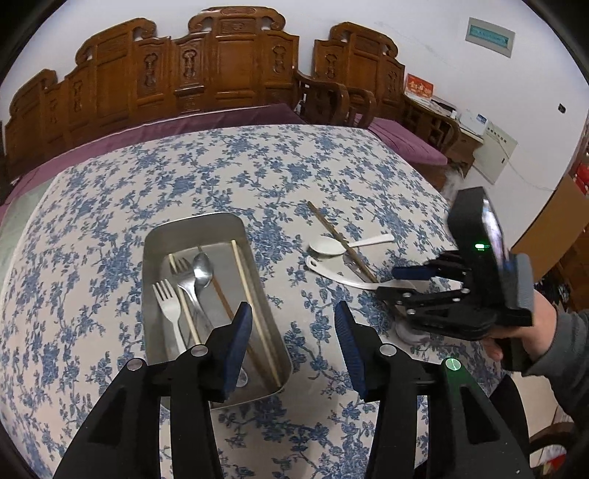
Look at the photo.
1. Of the table seen at <257, 158> and the metal spoon seen at <202, 271>, which sits deeper in the scene?
The table
2. Of the metal tray seen at <158, 235> and the purple cloth seen at <165, 128>, which sits deeper in the scene?
The purple cloth
3. Of the surface at <334, 409> and the surface at <159, 250>, which sits deeper in the scene?
The surface at <159, 250>
4. Of the surface at <289, 415> and the surface at <387, 275>, which sits deeper in the scene?
The surface at <387, 275>
5. Of the surface at <137, 282> and the surface at <181, 180>, which sits deeper in the scene?
The surface at <181, 180>
6. Let me know the depth of the surface at <306, 168>. [millimeters] No need to be exact.
Roughly 458 mm
7. I need the actual distance from the purple cloth seen at <165, 128> to the metal tray seen at <158, 235>, not the on-screen one. [millimeters] No need to be exact.
Roughly 892 mm
